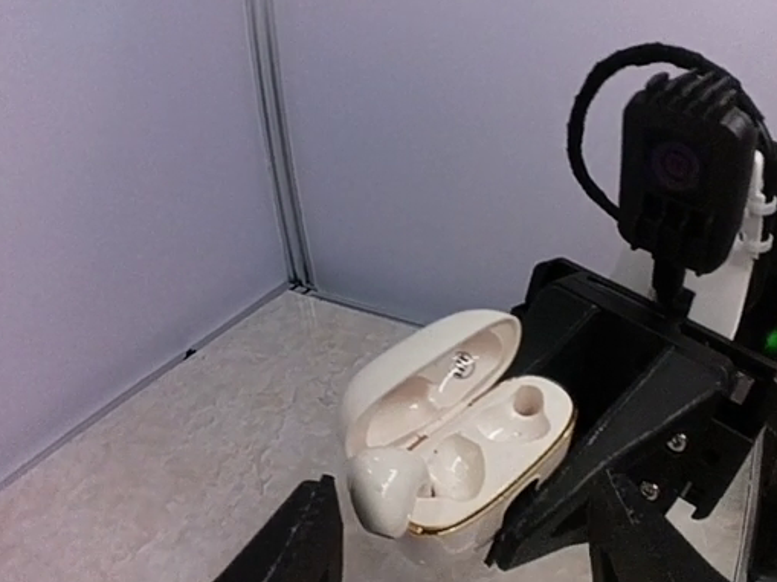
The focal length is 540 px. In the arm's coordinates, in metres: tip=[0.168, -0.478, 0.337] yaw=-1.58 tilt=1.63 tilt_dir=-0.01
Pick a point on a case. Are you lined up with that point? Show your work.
Case: at (493, 440)
Where the gripper would land if lowered vertically: (464, 513)
Error right in the image ≈ 0.006 m
Error up in the image ≈ 0.018 m
Image right, in the arm's axes = (cos(yaw), sin(yaw)) = (cos(-1.58), sin(-1.58)) = (-0.009, -1.000)
Image up, in the arm's axes = (-sin(yaw), cos(yaw)) = (1.000, -0.009)
Move = error right * image right + error up * image up = 0.006 * (-0.009, -1.000) + 0.018 * (1.000, -0.009) = (0.018, -0.006) m
Target = tip + move = (0.168, -0.478) + (0.018, -0.006) = (0.186, -0.484) m
Length of the move = sqrt(0.018^2 + (-0.006)^2) = 0.019 m
Lined up (within 0.02 m)? 0.019 < 0.02, so yes
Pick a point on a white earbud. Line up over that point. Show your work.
White earbud: at (380, 489)
Where the gripper would land if lowered vertically: (464, 513)
Error right in the image ≈ -0.016 m
Error up in the image ≈ 0.000 m
Image right, in the arm's axes = (cos(yaw), sin(yaw)) = (cos(-1.58), sin(-1.58)) = (-0.009, -1.000)
Image up, in the arm's axes = (-sin(yaw), cos(yaw)) = (1.000, -0.009)
Move = error right * image right + error up * image up = -0.016 * (-0.009, -1.000) + 0.000 * (1.000, -0.009) = (0.000, 0.016) m
Target = tip + move = (0.168, -0.478) + (0.000, 0.016) = (0.168, -0.462) m
Length of the move = sqrt(0.000^2 + 0.016^2) = 0.016 m
Lined up to begin with (within 0.02 m)? 0.016 < 0.02, so yes
